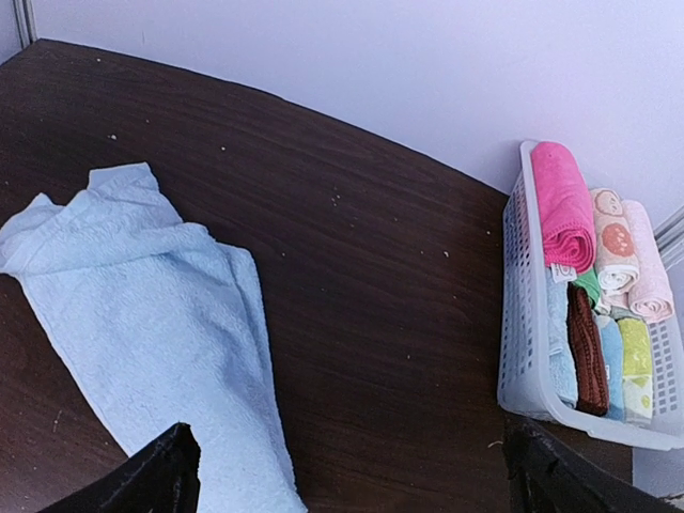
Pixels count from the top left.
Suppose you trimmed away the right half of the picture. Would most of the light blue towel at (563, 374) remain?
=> no
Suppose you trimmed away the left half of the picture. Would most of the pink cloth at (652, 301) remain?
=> yes
